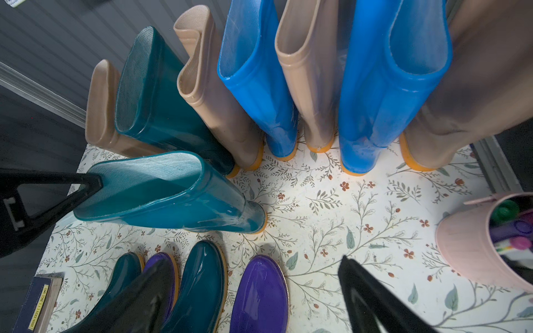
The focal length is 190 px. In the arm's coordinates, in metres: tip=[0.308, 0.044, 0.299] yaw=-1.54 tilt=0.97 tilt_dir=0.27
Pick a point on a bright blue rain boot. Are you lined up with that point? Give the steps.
Bright blue rain boot: pixel (398, 59)
Going straight down, the gripper lands at: (310, 265)
Offset right in the picture ≈ 0.103 m
Offset up in the picture ≈ 0.132 m
Picture right, in the arm's axes = (cos(yaw), sin(yaw)) = (cos(-1.54), sin(-1.54)) = (0.031, -1.000)
Picture up, in the arm's axes = (-sin(yaw), cos(yaw)) = (1.000, 0.031)
Move = offset right · picture right + offset up · picture up = 0.103 · (0.031, -1.000) + 0.132 · (1.000, 0.031) = (0.135, -0.099) m
New position = tip + move = (0.308, 0.044) + (0.135, -0.099) = (0.443, -0.055) m
Distance to move = √(0.135² + (-0.099)²) = 0.167 m
Lined up (within 0.02 m)? 0.167 ≥ 0.02, so no
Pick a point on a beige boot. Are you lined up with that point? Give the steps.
Beige boot: pixel (204, 91)
Going straight down, the gripper lands at: (310, 265)
Offset right in the picture ≈ -0.079 m
Offset up in the picture ≈ 0.169 m
Picture right, in the arm's axes = (cos(yaw), sin(yaw)) = (cos(-1.54), sin(-1.54)) = (0.031, -1.000)
Picture up, in the arm's axes = (-sin(yaw), cos(yaw)) = (1.000, 0.031)
Move = offset right · picture right + offset up · picture up = -0.079 · (0.031, -1.000) + 0.169 · (1.000, 0.031) = (0.167, 0.084) m
New position = tip + move = (0.308, 0.044) + (0.167, 0.084) = (0.475, 0.128) m
Distance to move = √(0.167² + 0.084²) = 0.187 m
Lined up (within 0.02 m)? 0.187 ≥ 0.02, so no
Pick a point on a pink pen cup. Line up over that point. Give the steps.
Pink pen cup: pixel (465, 245)
Going straight down, the gripper lands at: (310, 265)
Offset right in the picture ≈ 0.198 m
Offset up in the picture ≈ 0.024 m
Picture right, in the arm's axes = (cos(yaw), sin(yaw)) = (cos(-1.54), sin(-1.54)) = (0.031, -1.000)
Picture up, in the arm's axes = (-sin(yaw), cos(yaw)) = (1.000, 0.031)
Move = offset right · picture right + offset up · picture up = 0.198 · (0.031, -1.000) + 0.024 · (1.000, 0.031) = (0.030, -0.197) m
New position = tip + move = (0.308, 0.044) + (0.030, -0.197) = (0.338, -0.153) m
Distance to move = √(0.030² + (-0.197)²) = 0.199 m
Lined up before moving (within 0.02 m)? 0.199 ≥ 0.02, so no
